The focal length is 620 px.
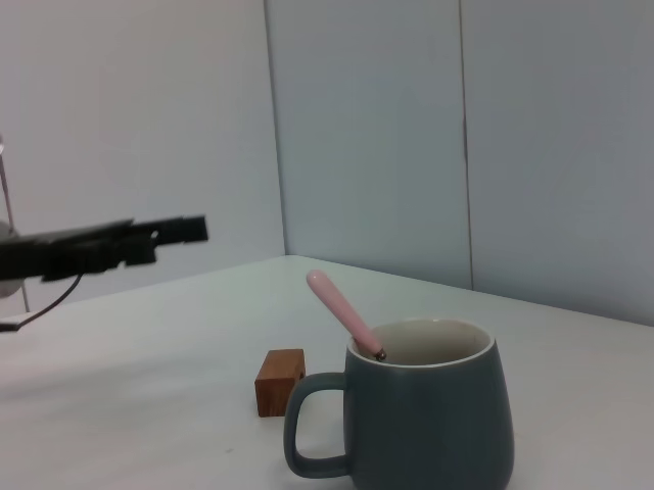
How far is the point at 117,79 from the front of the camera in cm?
84.3

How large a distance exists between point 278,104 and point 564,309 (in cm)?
55.4

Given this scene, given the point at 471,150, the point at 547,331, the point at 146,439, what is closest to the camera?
the point at 146,439

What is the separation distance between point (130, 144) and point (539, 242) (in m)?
0.558

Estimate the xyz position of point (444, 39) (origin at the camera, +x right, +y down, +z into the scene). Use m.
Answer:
(0.130, -0.244, 0.734)

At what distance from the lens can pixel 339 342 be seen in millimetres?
608

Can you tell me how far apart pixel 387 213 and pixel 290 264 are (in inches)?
7.98

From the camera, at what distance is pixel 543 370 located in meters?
0.506

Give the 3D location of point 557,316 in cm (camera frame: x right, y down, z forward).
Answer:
(22.8, 7.2, 63.5)

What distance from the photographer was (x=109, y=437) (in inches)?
17.74

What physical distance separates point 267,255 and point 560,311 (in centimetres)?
51.8

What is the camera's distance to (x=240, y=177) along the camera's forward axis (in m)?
0.977

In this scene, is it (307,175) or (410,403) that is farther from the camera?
(307,175)

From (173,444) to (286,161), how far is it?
63.8cm

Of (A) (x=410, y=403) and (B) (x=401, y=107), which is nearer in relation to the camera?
(A) (x=410, y=403)

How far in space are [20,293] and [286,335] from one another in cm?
39.7

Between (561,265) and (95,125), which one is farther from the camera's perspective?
(95,125)

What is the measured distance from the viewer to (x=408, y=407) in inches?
12.02

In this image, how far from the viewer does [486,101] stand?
2.309 feet

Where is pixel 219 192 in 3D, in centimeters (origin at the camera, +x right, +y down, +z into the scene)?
(-17.8, -8.4, 95.9)

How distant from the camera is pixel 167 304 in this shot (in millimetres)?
803

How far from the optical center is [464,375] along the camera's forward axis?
305 mm

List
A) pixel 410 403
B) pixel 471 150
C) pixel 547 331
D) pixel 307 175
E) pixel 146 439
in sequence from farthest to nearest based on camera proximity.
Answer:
pixel 307 175, pixel 471 150, pixel 547 331, pixel 146 439, pixel 410 403
